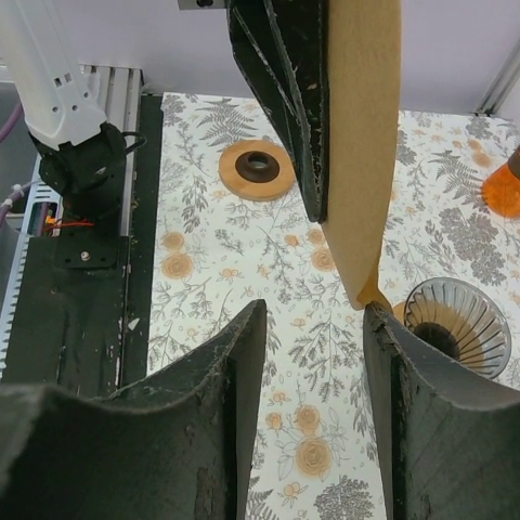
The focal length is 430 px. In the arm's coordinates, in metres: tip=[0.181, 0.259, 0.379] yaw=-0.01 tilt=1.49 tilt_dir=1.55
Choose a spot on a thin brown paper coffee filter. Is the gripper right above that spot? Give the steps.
Thin brown paper coffee filter: pixel (363, 59)
Spot straight below the gripper: (239, 471)
Gap right in the picture: about -0.003 m
Gap up in the picture: about 0.035 m
Picture right, in the arm's axes = (cos(yaw), sin(yaw)) = (cos(-0.01), sin(-0.01)) = (1.000, -0.010)
Picture up, in the arm's axes = (-sin(yaw), cos(yaw)) = (0.010, 1.000)
Move = gap right * picture right + gap up * picture up = -0.003 * (1.000, -0.010) + 0.035 * (0.010, 1.000) = (-0.003, 0.035) m
Target = tip + move = (0.181, 0.259) + (-0.003, 0.035) = (0.178, 0.294) m
Length of the move = sqrt((-0.003)^2 + 0.035^2) = 0.035 m
Lined up (within 0.02 m)? 0.035 >= 0.02, so no
